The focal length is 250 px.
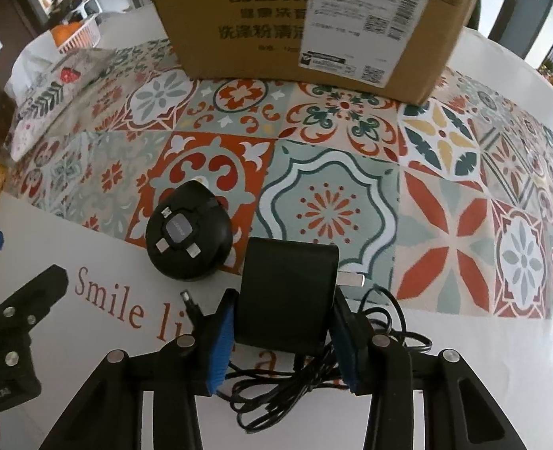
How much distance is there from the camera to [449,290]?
0.13 meters

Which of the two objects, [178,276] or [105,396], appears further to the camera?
[178,276]

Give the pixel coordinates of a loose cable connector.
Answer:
[188,300]

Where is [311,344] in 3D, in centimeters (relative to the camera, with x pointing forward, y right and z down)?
(9.9, 1.5, 5.3)

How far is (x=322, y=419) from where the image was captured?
0.11 metres

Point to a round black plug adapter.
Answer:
[189, 236]

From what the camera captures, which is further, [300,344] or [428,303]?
[428,303]

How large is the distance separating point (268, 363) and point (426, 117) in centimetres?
23.4

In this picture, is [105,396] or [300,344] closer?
[105,396]

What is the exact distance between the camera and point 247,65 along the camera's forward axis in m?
0.18

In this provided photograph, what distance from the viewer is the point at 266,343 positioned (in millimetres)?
101

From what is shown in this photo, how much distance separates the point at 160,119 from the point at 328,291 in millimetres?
205

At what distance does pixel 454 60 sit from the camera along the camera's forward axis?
215mm

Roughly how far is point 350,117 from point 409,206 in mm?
85

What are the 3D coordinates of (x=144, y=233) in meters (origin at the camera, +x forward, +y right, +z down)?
(0.158, -0.095, 0.006)

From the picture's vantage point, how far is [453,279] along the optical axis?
0.430 ft

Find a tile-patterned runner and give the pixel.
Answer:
(318,181)

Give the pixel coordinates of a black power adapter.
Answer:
(287, 296)

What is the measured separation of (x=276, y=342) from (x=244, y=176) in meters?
0.11

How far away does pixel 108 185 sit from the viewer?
17.7 cm

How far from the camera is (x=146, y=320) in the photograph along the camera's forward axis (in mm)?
138

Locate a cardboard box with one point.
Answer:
[307, 18]
